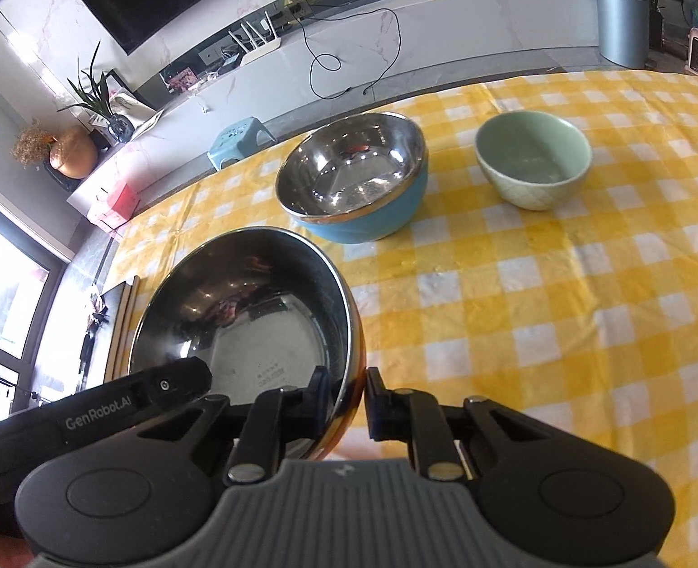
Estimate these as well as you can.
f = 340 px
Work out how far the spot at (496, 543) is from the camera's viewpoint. 0.035 m
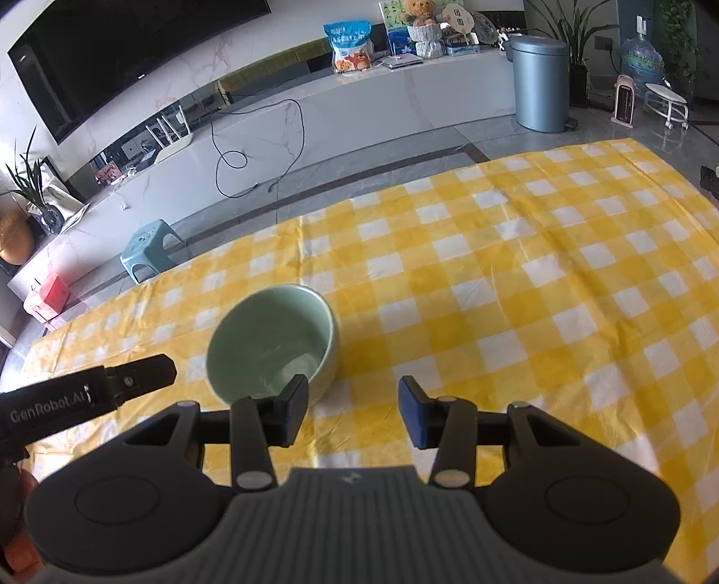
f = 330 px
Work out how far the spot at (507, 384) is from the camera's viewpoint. 0.209 m
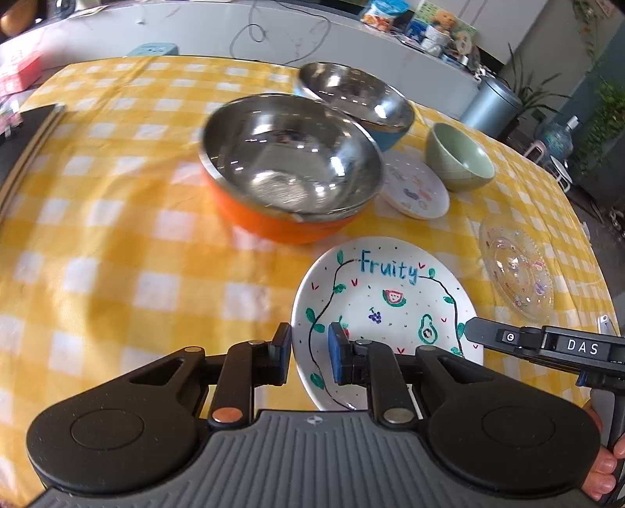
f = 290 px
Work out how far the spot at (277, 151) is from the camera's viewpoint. 0.226 m
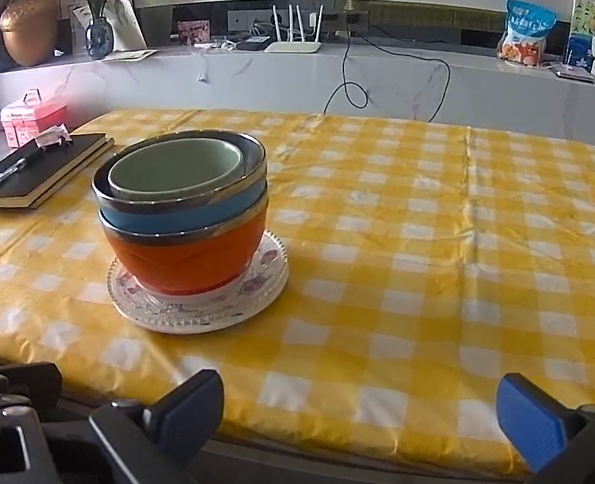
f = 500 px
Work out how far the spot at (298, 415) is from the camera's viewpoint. 0.304 m
